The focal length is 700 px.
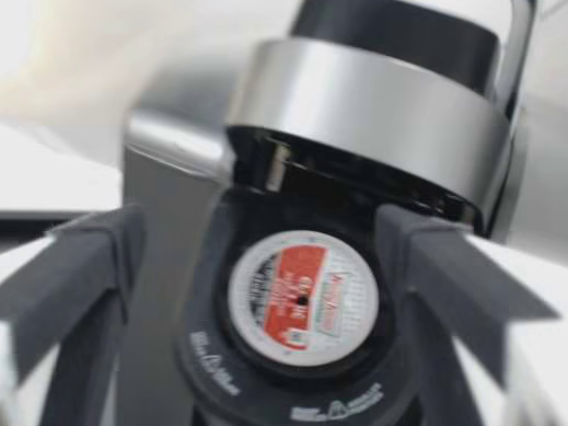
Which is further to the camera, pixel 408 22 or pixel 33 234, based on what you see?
pixel 33 234

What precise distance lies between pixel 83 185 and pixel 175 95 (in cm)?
54.1

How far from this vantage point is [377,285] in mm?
233

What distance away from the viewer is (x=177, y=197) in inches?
12.67

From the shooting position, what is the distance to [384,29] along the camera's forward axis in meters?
0.234

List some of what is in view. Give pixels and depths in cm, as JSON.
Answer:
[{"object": "coffee capsule", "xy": [302, 299], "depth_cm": 23.5}, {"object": "chrome lid", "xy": [374, 104], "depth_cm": 22.3}]

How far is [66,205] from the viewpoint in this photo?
2.558 ft

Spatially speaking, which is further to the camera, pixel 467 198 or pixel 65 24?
pixel 65 24

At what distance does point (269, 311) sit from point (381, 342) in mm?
39

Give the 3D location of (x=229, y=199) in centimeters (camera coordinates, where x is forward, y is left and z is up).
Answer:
(26.1, 2.1, 0.5)

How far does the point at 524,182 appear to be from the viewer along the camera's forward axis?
0.317m

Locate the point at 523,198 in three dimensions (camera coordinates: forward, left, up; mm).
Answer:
(310, -105, 6)

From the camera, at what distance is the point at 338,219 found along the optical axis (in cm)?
24.4

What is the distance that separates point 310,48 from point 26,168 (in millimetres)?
683

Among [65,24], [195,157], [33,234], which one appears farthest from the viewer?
[65,24]

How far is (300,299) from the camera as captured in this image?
0.235 m

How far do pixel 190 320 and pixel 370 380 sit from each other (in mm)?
65

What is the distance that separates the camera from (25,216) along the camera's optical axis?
709 mm
